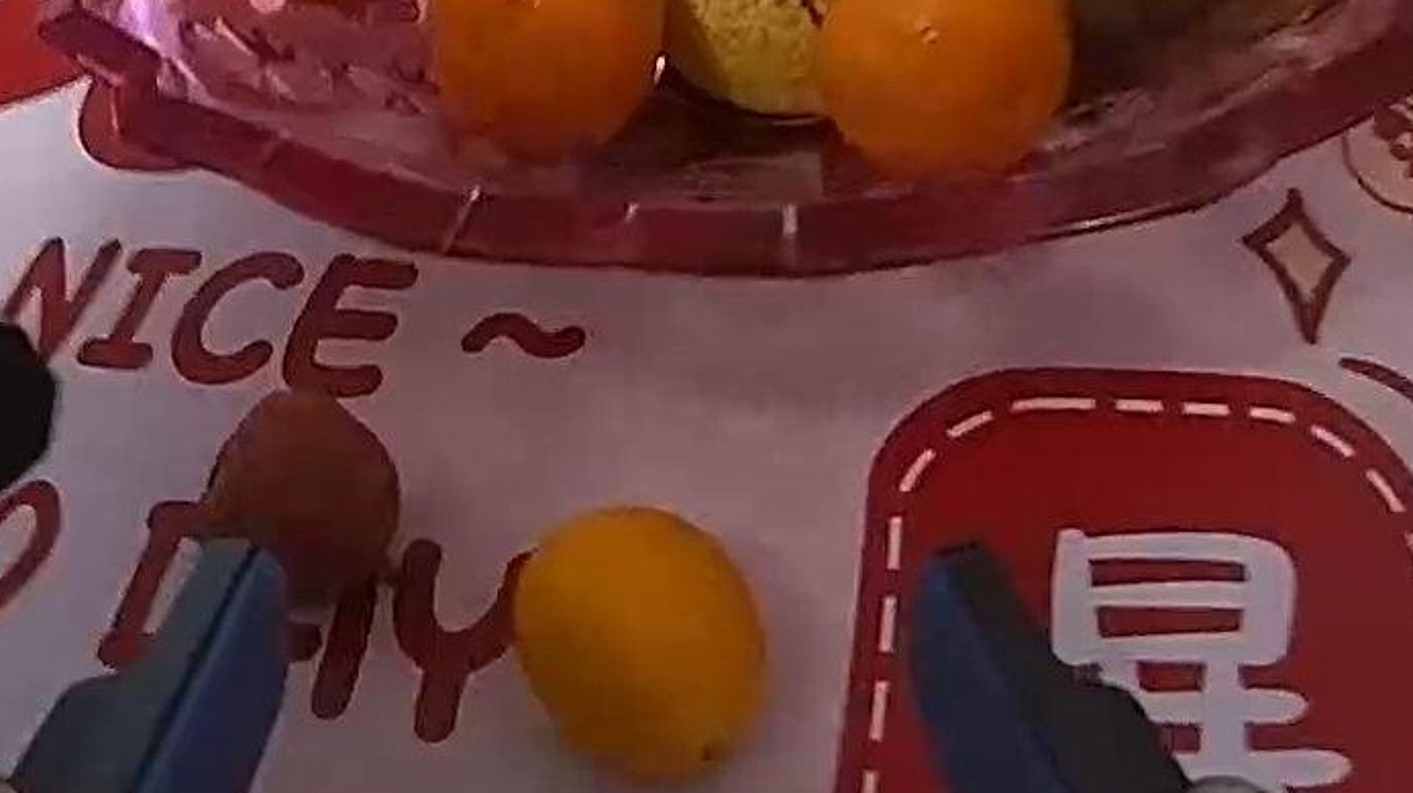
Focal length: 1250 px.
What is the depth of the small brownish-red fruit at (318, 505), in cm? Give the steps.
Real span ≈ 3.0 cm
Opposite edges: (227, 441), (392, 557)
Span in pixels = √((392 - 227)² + (557 - 441)²) = 202 px
Distance from the camera = focal length × real span / span in pixels = 1250 × 3.0 / 202 = 18.6 cm
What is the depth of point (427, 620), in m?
0.180
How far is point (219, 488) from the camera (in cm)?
17.0
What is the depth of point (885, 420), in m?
0.192
